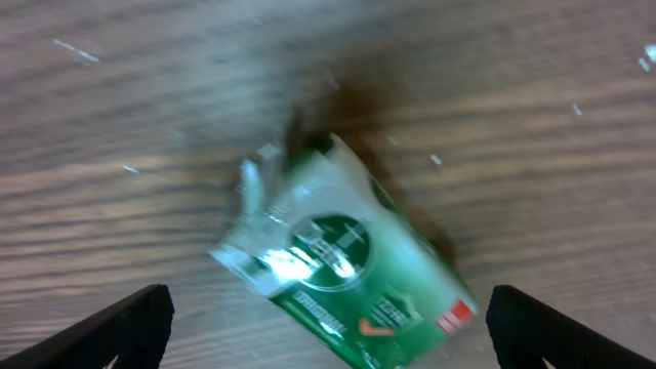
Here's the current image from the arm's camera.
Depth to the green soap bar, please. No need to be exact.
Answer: 105mm.
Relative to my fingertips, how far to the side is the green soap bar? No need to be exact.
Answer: Right 6mm.
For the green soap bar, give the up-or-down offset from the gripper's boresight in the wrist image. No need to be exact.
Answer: Up 5mm.
